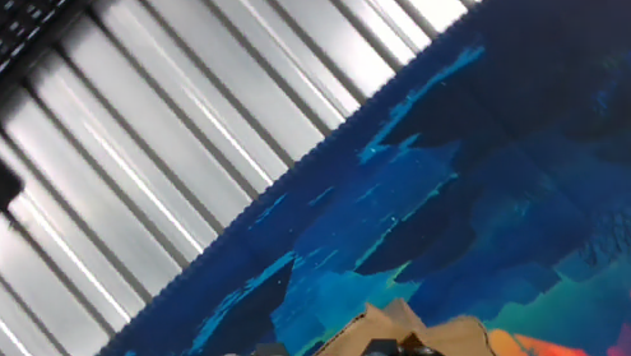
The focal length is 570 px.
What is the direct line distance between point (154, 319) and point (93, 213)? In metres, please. I get 0.101 metres.
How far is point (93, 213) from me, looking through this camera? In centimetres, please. I'd say 48.0 centimetres.
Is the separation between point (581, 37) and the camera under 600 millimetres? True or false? True.
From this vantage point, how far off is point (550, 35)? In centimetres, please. Somewhere near 48.2 centimetres.
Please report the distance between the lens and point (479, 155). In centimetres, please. Depth: 47.3 centimetres.
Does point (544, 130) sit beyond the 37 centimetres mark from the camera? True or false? True.
